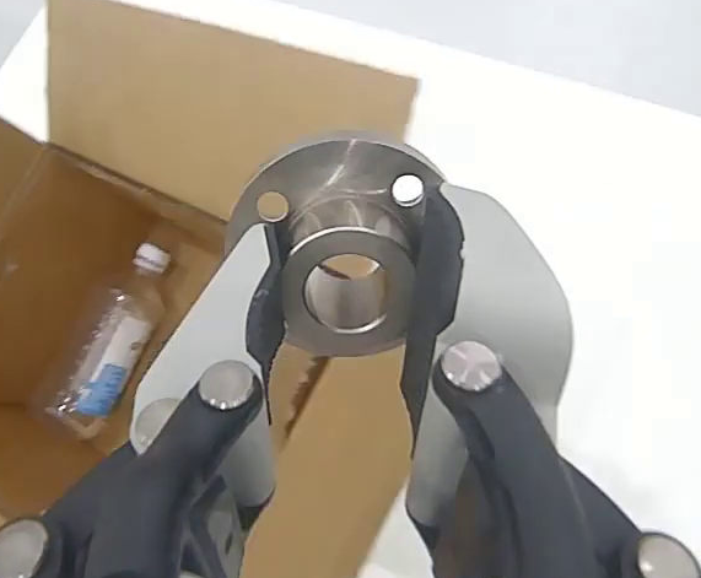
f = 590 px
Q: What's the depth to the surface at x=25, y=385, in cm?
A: 54.0 centimetres
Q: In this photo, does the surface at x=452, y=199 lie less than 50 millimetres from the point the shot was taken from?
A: no
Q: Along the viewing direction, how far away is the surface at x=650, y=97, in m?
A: 1.094 metres
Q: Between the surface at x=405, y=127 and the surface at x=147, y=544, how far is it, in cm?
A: 26.5 centimetres
